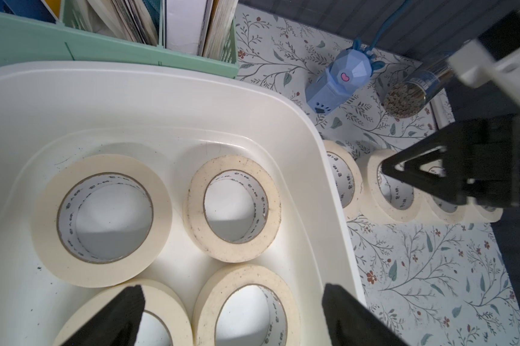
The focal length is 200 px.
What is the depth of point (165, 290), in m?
0.202
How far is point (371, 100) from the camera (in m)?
0.423
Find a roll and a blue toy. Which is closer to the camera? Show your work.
Roll: at (85, 268), depth ≈ 17.9 cm
Blue toy: at (348, 72), depth ≈ 29.5 cm
Depths: 17.9 < 29.5
Closer: roll
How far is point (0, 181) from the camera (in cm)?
18.8
